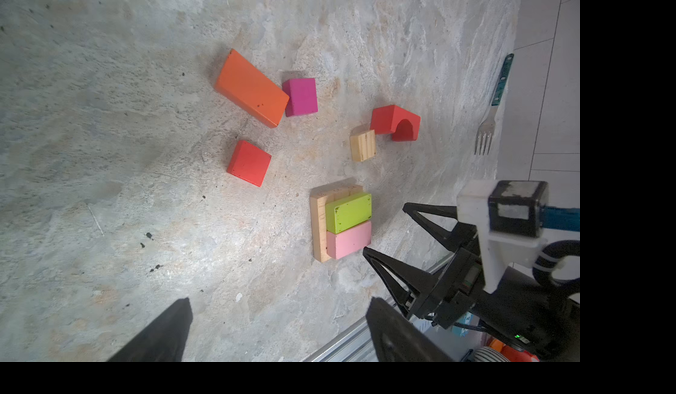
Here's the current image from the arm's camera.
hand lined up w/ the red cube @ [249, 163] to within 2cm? no
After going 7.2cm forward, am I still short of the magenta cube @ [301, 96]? yes
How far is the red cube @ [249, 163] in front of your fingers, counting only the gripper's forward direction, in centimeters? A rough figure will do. 11
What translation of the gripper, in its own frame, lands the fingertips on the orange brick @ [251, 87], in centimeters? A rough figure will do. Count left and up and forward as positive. 2, 9, 13
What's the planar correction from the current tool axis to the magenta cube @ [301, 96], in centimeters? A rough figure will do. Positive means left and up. -2, 8
